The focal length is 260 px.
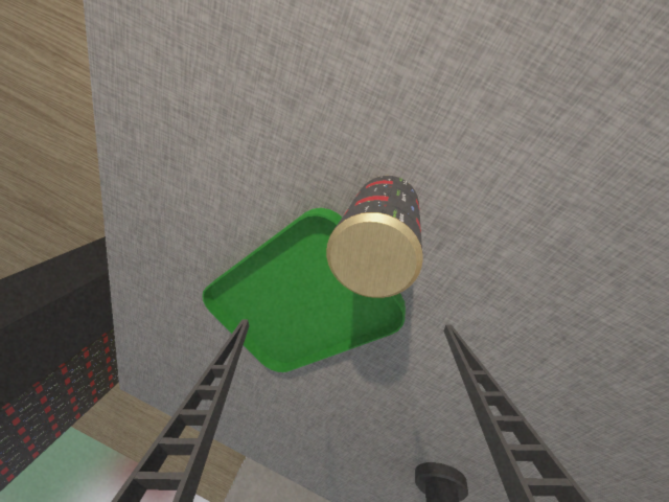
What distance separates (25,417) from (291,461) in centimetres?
130.6

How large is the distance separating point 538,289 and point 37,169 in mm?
2110

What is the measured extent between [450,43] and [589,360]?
0.368m

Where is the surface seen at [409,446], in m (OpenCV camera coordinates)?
(0.134, 0.349, 0.471)

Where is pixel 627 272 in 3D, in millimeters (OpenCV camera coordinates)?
(281, 21, 252)

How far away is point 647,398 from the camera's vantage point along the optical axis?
1.010 ft

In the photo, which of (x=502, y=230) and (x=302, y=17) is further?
(x=502, y=230)

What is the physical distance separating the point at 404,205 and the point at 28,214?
2299 mm

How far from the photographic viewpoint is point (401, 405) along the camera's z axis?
42.5 centimetres

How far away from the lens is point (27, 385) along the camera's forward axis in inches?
35.61

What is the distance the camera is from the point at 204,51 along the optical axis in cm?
25.8

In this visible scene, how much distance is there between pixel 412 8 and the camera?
0.205m

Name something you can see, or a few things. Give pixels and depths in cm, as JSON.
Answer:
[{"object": "can", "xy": [378, 240], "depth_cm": 16.9}, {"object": "tray", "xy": [299, 299], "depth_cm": 37.2}]

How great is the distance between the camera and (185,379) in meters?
0.567

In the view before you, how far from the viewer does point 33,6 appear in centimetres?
97.4

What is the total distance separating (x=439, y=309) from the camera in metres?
0.324

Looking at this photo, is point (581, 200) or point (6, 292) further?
point (6, 292)

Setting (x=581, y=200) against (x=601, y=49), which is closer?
(x=601, y=49)
